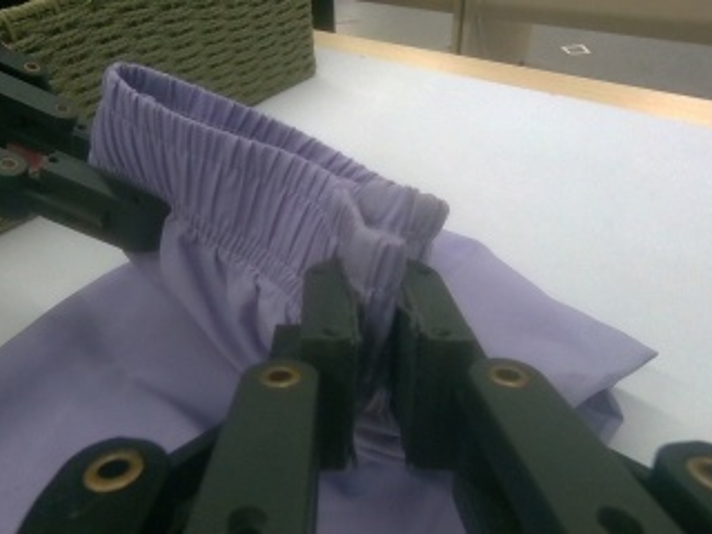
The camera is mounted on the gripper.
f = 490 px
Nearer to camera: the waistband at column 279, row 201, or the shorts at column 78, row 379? Should be the waistband.
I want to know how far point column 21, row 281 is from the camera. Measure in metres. 0.274 metres, roughly.
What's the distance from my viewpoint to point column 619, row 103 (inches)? Roughly 17.2 inches from the viewpoint.
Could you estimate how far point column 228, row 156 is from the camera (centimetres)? The depth is 12.0 centimetres.
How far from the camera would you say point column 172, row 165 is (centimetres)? It's roughly 12.7 centimetres from the lens.
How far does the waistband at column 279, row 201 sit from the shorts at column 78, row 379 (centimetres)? About 15.7 centimetres, straight-line.
